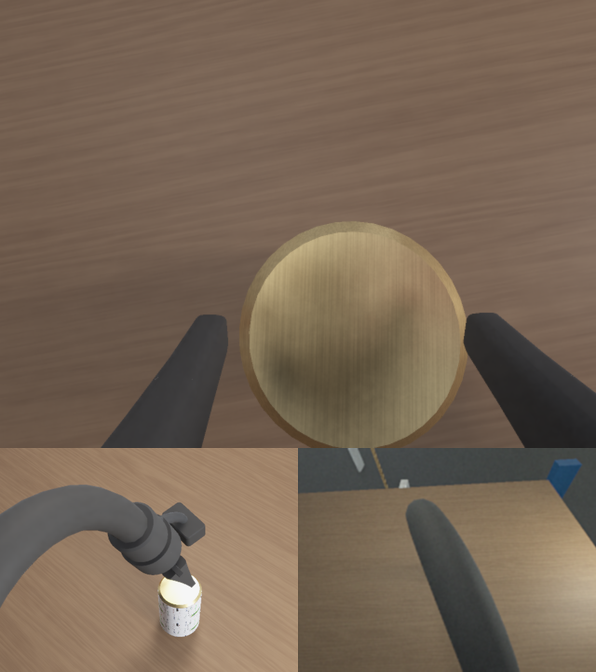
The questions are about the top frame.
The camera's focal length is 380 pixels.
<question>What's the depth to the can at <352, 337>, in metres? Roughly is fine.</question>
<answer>0.12 m</answer>
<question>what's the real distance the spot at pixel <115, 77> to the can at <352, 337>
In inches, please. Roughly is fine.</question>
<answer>9 in</answer>
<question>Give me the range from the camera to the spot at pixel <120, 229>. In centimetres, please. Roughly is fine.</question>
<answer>24 cm</answer>
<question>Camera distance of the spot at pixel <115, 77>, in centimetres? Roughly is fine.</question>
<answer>25 cm</answer>
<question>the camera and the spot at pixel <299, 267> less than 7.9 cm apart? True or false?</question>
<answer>False</answer>
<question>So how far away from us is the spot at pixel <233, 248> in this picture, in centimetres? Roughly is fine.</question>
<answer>23 cm</answer>
